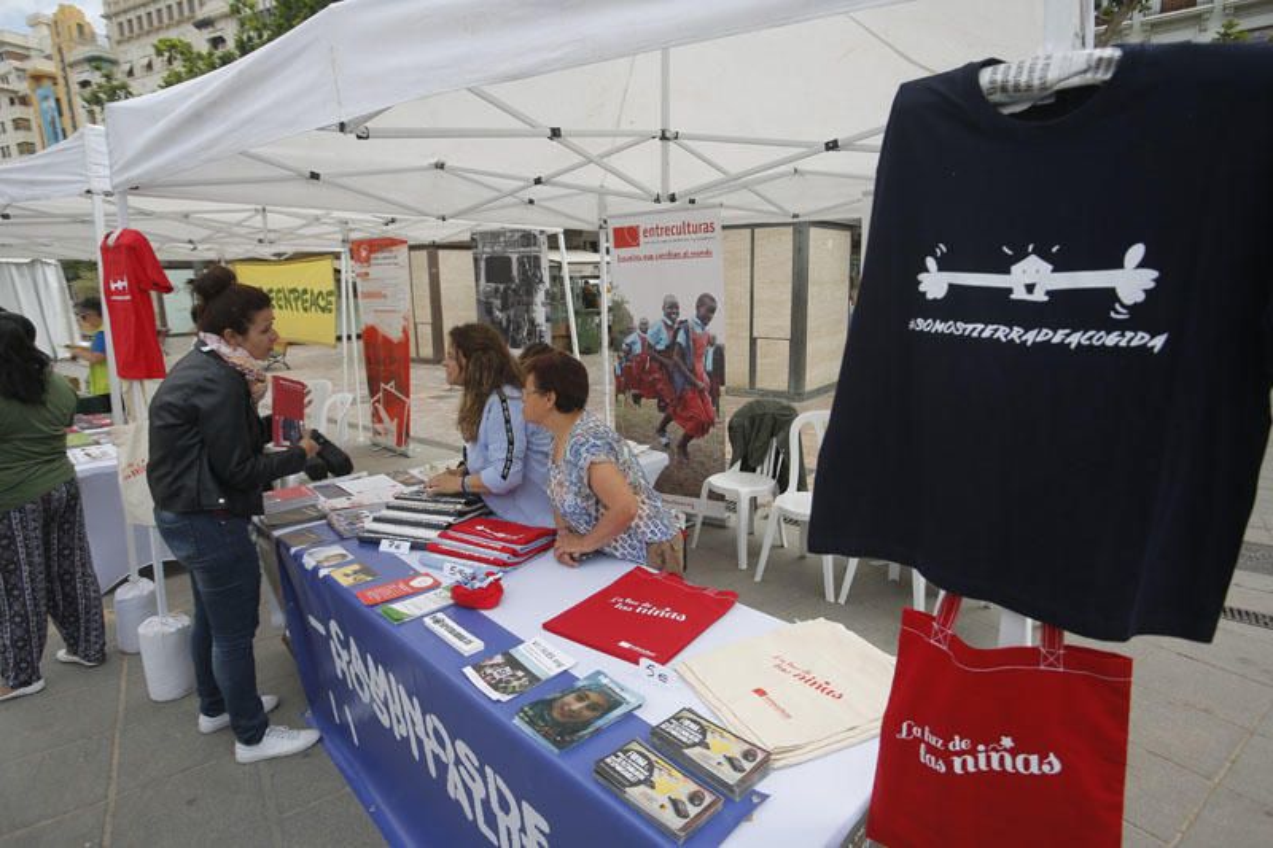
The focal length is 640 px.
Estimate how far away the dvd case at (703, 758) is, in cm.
118.8
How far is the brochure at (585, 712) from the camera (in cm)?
131.9
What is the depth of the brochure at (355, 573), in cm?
206.2
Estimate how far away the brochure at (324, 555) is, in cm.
221.5
